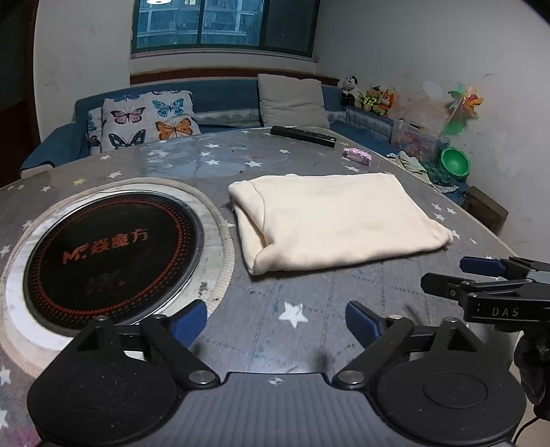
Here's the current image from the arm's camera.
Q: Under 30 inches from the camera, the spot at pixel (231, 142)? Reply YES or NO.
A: YES.
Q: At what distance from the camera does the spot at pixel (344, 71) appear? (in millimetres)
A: 2173 millimetres.
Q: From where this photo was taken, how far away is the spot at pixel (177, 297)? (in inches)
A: 8.2 inches.
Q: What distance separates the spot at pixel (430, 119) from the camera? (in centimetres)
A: 158.8 centimetres.
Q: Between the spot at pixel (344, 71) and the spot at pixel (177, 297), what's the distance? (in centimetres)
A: 279.1 centimetres.
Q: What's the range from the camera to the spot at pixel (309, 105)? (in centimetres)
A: 185.0 centimetres.
